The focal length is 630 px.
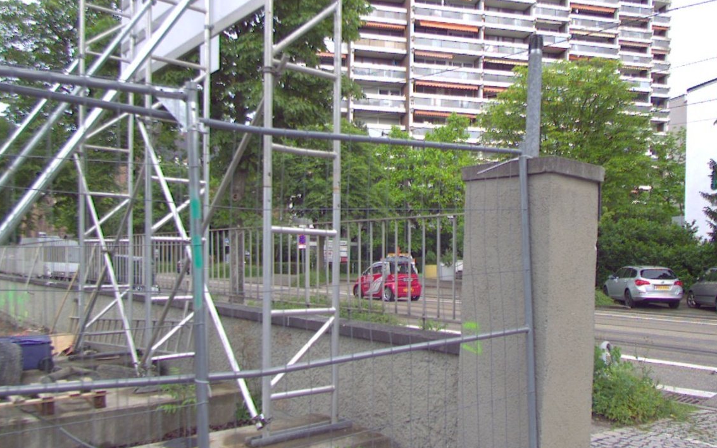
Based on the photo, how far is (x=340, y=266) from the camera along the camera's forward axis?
414cm

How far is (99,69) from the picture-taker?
6.73ft

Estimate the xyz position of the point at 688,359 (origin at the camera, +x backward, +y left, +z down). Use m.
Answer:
(-9.97, -5.39, 2.12)

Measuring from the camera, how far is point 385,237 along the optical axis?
4.40 metres

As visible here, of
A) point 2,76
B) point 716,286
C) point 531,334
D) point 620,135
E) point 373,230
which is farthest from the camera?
point 620,135

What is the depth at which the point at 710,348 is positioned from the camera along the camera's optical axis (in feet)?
36.7

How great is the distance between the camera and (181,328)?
6491 millimetres

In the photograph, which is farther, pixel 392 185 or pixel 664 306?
pixel 392 185

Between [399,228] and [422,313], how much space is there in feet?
1.92

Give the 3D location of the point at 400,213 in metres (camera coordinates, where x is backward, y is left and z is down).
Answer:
(-4.31, -0.29, -0.06)

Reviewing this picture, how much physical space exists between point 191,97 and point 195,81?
68mm

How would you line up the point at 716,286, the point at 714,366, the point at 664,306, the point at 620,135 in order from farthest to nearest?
the point at 620,135
the point at 664,306
the point at 716,286
the point at 714,366

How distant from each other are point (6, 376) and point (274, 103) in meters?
4.23

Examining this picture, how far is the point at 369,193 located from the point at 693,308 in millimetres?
21824

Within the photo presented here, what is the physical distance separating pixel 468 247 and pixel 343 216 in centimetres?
100

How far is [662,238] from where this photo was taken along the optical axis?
3050cm

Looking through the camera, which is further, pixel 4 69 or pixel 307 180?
pixel 307 180

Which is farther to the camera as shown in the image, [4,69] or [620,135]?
[620,135]

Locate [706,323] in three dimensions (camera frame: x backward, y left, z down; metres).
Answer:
(-16.05, -9.12, 2.51)

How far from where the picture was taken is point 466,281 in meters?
3.54

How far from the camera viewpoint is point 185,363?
6816mm

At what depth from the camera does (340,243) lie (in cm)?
414

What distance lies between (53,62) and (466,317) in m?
2.38
